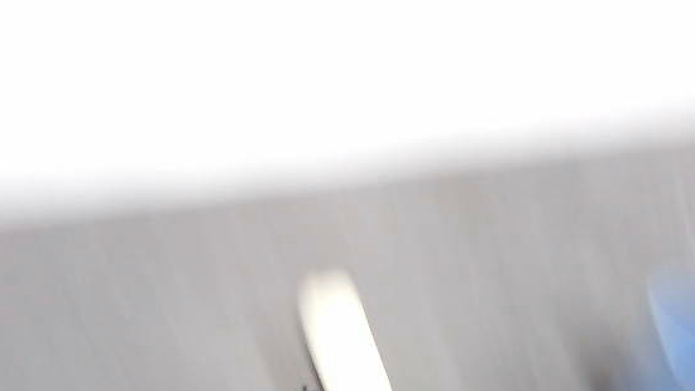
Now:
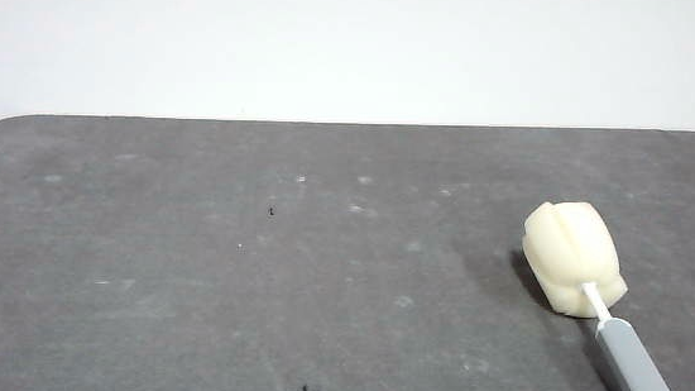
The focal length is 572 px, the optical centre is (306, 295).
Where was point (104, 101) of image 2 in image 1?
out of view
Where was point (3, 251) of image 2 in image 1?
out of view
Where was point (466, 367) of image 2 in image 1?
out of view
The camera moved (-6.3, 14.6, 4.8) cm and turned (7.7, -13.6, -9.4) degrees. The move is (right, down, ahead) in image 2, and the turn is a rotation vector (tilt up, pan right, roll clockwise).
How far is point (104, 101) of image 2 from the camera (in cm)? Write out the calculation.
Match in image 1: out of view, so can't triangulate
Depth by eye ≈ 71.1 cm
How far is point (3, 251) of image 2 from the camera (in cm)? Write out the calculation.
Match in image 1: out of view, so can't triangulate
Depth by eye ≈ 43.0 cm
